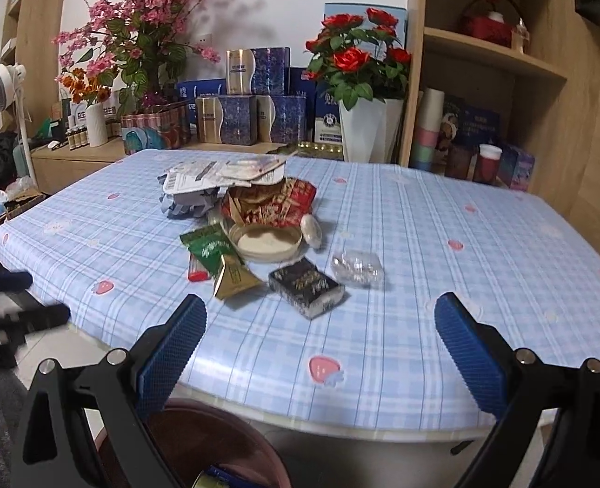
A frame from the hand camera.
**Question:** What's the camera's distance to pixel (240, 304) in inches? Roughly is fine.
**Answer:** 11in

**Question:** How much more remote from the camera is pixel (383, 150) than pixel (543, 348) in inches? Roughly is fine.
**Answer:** 19in

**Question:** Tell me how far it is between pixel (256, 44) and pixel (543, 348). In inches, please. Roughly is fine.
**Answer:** 47in

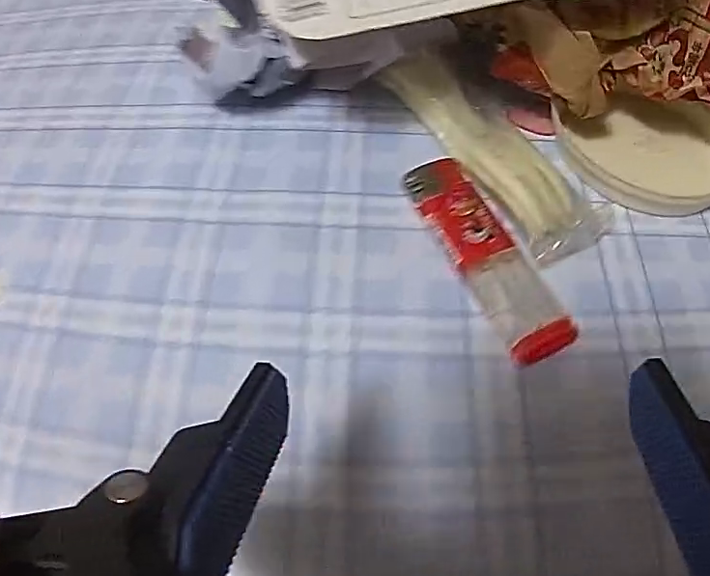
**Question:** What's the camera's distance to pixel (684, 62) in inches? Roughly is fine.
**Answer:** 8in

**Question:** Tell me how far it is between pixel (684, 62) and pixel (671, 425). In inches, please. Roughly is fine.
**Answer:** 8in

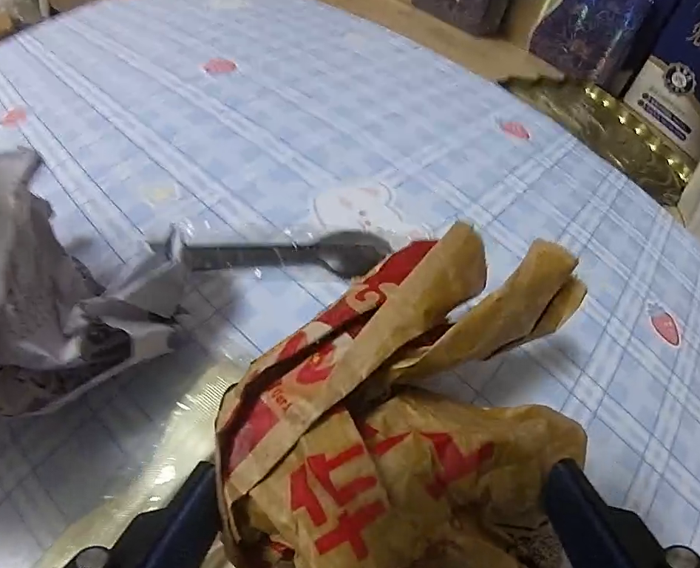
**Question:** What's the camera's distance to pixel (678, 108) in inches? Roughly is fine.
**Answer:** 18in

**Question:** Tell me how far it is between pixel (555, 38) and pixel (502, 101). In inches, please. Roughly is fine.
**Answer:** 10in

